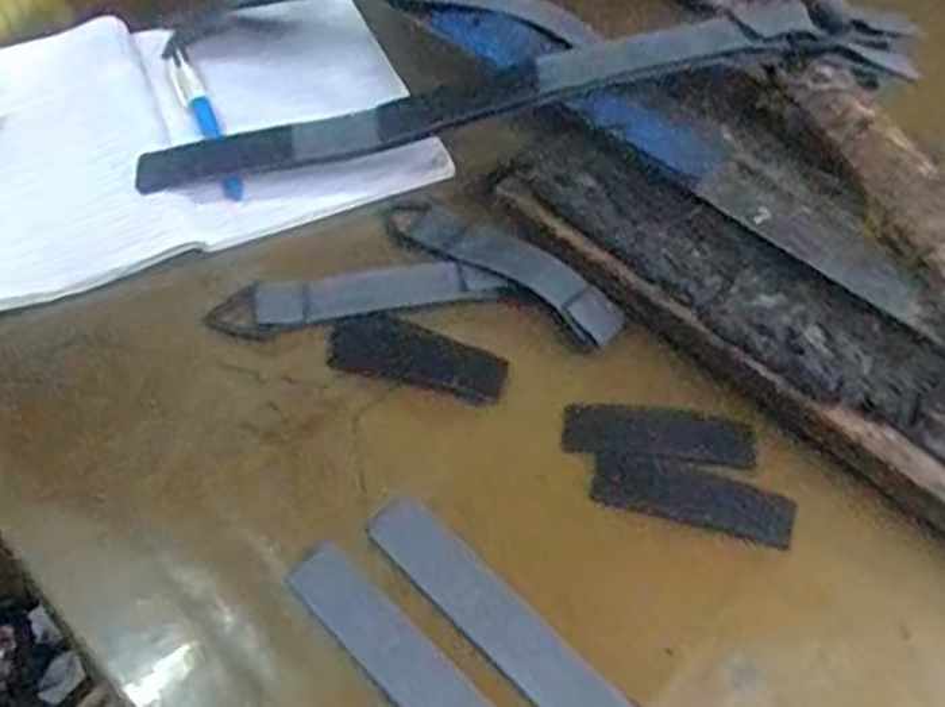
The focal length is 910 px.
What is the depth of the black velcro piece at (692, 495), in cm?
39.8
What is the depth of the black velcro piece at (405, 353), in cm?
45.3
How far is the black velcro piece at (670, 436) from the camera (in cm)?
41.1
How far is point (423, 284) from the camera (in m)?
0.456
